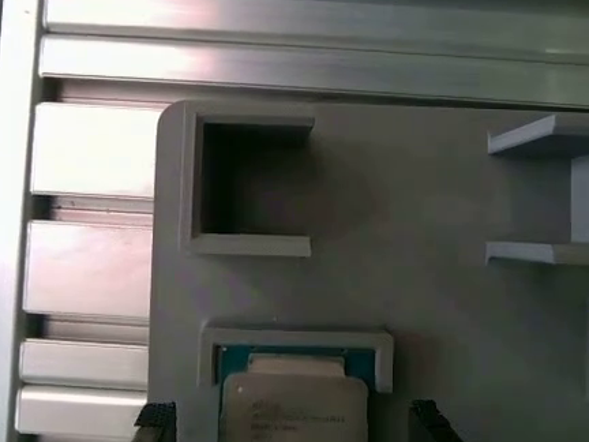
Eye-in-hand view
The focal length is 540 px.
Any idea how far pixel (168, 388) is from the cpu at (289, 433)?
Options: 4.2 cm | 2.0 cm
4.2 cm

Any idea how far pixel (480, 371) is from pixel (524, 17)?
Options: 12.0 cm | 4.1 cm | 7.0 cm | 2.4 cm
12.0 cm

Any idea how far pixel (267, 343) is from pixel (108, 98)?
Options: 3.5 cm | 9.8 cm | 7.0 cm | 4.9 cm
9.8 cm

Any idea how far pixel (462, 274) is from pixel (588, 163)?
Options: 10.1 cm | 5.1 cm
5.1 cm

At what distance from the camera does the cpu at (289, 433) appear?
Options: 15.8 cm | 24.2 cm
15.8 cm

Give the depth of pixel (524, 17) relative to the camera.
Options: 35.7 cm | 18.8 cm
18.8 cm

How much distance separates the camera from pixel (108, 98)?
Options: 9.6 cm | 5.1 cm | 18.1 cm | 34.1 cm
18.1 cm

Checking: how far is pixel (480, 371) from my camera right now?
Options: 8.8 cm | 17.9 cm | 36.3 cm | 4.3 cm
17.9 cm

